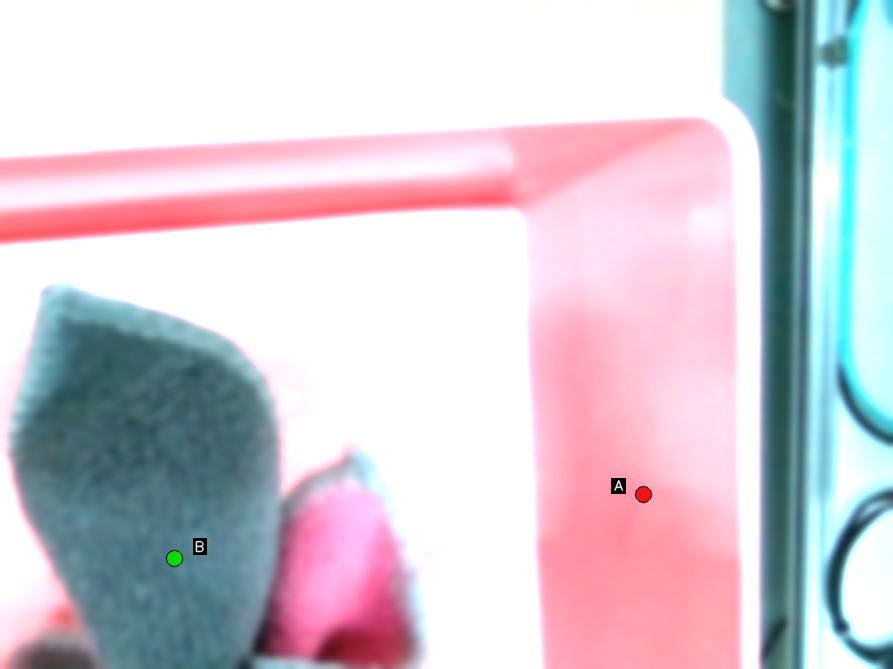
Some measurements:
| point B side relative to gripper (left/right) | left |
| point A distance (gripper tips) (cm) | 10.9 |
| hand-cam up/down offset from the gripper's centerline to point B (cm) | 4.2 up |
